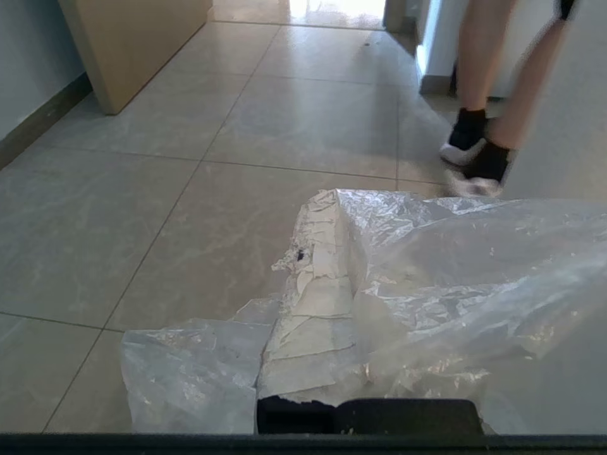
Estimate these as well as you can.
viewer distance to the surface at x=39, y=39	1.40m
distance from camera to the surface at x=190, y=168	1.30m
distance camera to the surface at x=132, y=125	1.48m
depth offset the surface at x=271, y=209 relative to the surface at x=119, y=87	-0.36m
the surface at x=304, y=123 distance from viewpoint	1.48m
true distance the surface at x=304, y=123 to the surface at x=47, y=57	0.93m
